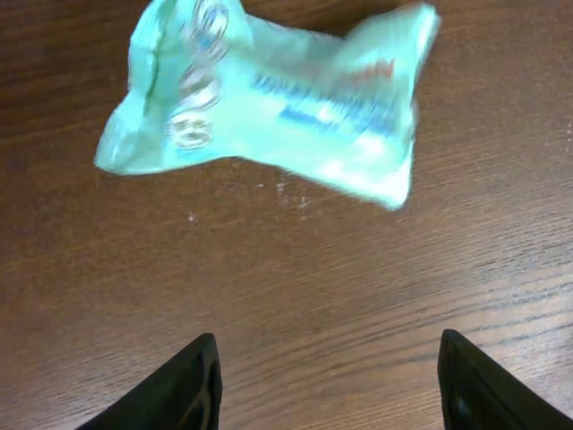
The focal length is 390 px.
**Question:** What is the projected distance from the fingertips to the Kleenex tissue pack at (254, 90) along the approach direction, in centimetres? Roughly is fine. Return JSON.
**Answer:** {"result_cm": 7}

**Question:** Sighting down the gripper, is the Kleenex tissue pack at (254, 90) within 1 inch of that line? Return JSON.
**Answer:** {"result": false}

